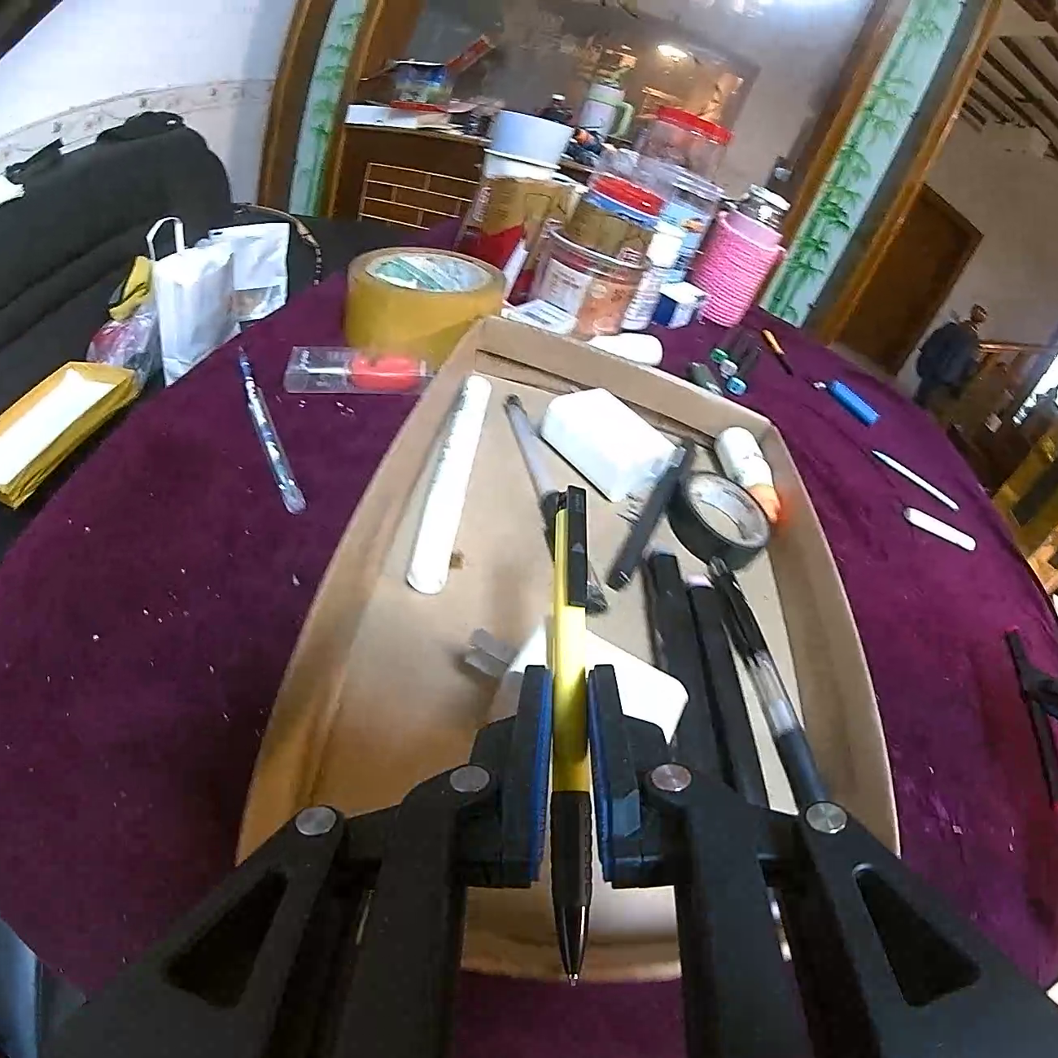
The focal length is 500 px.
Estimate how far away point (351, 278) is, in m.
0.260
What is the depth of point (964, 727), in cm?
23.7
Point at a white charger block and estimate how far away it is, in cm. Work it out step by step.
Position in the image: (619, 453)
Opposite edges: (560, 396), (652, 482)
Apparent size = sqrt((652 - 560)^2 + (482 - 396)^2) = 126 px
Actual size ≈ 6.7 cm
Distance from the camera = focal length * actual size / apparent size = 500 * 6.7 / 126 = 26.6 cm
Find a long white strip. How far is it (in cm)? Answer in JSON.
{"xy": [434, 545], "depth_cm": 19.2}
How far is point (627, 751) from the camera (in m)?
0.083
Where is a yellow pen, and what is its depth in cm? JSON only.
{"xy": [570, 795], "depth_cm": 9.8}
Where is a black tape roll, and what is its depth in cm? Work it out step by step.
Position in the image: (696, 504)
Opposite edges: (675, 491), (759, 551)
Apparent size = sqrt((759 - 675)^2 + (551 - 491)^2) = 103 px
Actual size ≈ 5.4 cm
Distance from the camera = focal length * actual size / apparent size = 500 * 5.4 / 103 = 26.2 cm
